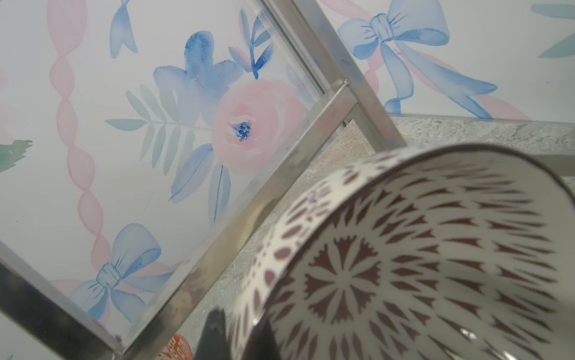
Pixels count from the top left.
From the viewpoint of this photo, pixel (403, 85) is 40 centimetres away.
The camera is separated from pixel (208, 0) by 40 centimetres.
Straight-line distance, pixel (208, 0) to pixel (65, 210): 31 centimetres.
